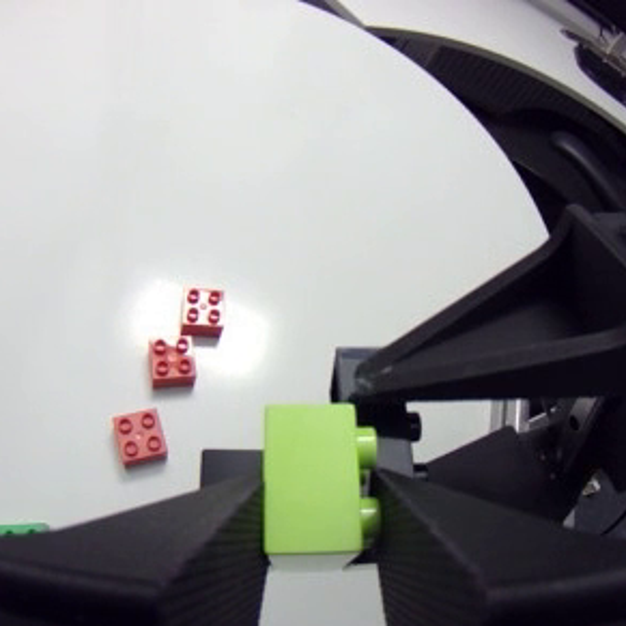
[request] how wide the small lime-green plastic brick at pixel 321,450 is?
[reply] 0.021 meters
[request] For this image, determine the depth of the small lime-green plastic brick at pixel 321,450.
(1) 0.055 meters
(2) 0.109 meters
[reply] (2) 0.109 meters
